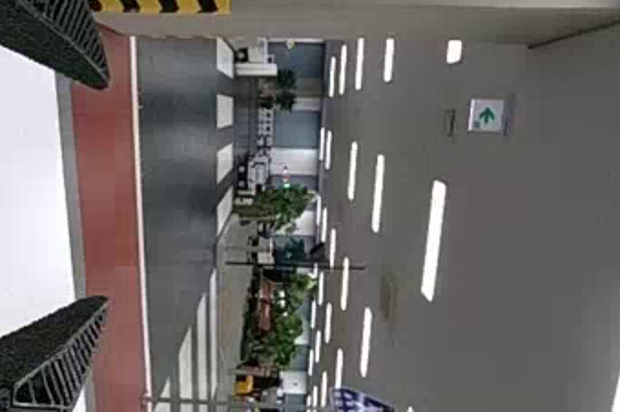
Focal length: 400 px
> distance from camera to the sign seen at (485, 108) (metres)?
2.78
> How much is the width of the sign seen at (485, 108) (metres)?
0.23
